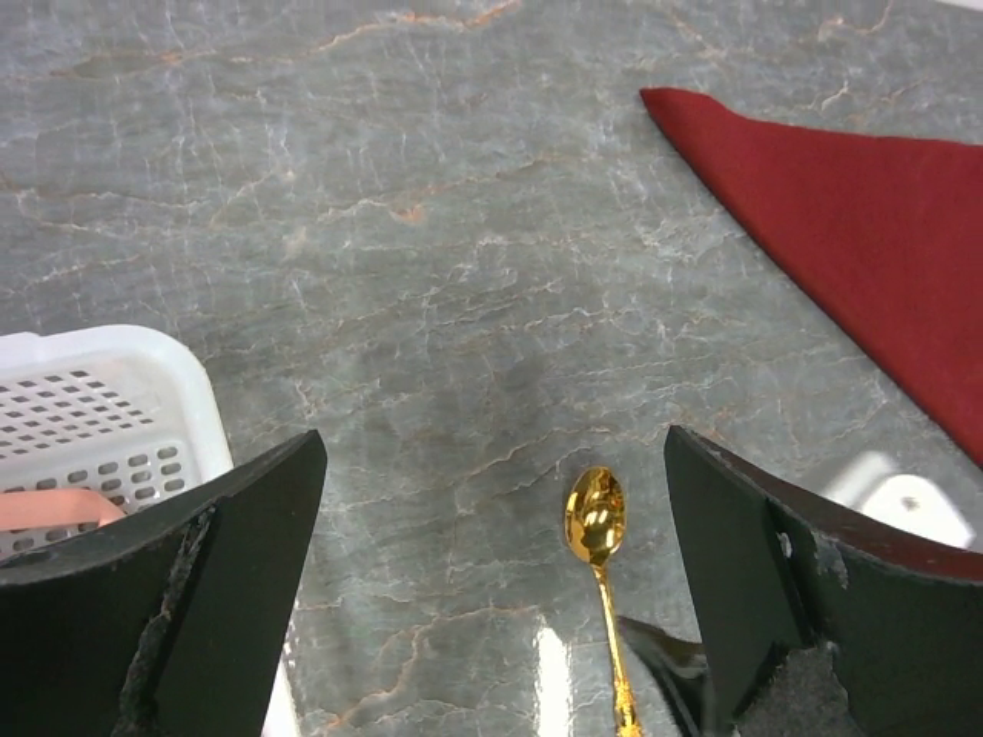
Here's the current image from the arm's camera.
TCP approach offset of the spoon at (595, 515) (metres) ... 0.085
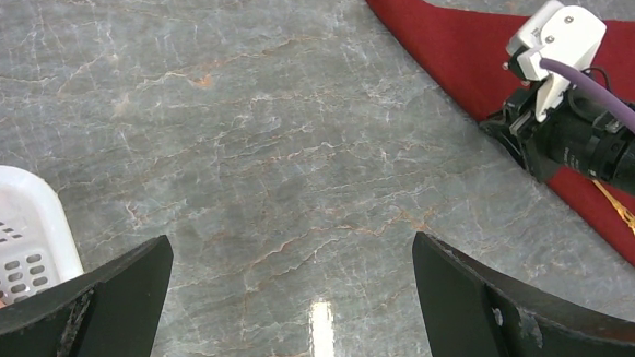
TCP approach offset of the napkin at (443, 33) (metres) ... 0.358
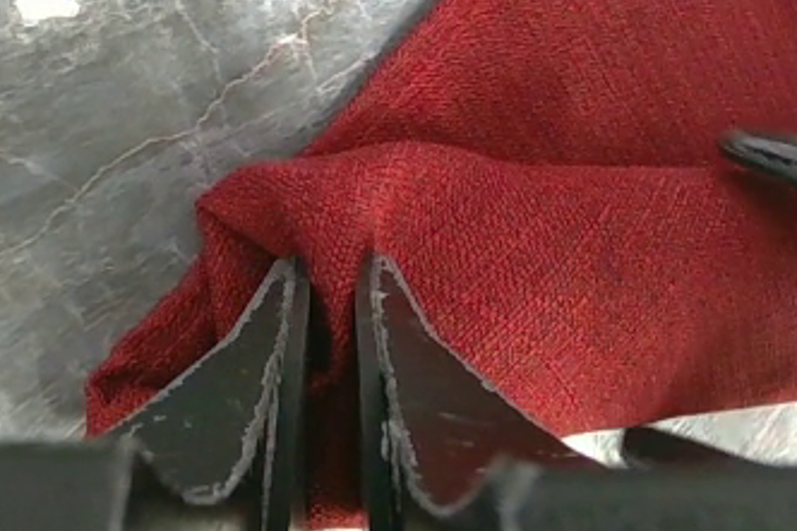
TCP approach offset of the napkin at (620, 135) (metres) ... 0.053
